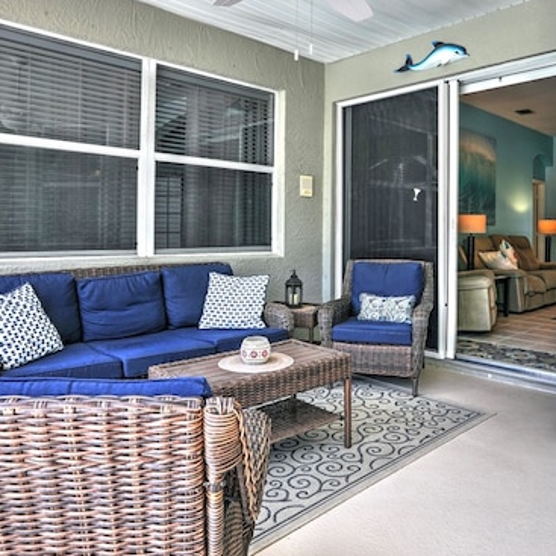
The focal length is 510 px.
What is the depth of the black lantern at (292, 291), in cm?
425.8
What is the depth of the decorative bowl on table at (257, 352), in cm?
256.8
